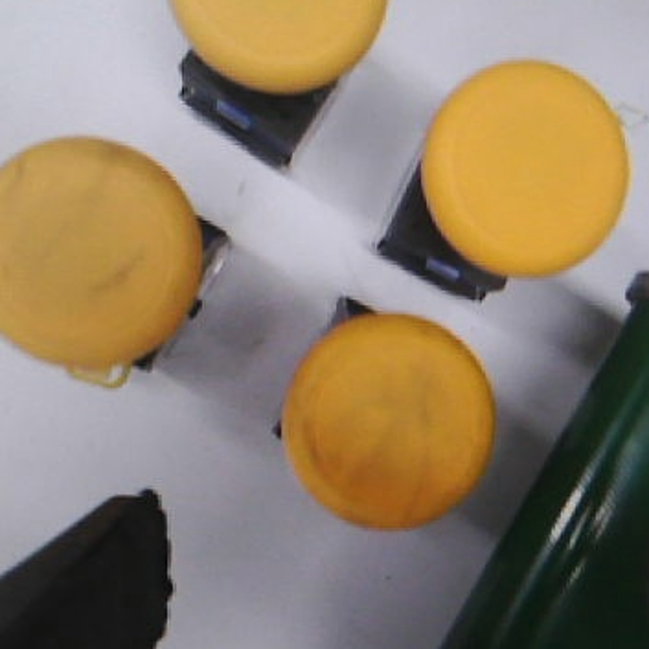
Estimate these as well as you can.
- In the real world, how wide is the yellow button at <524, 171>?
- ~3.8 cm
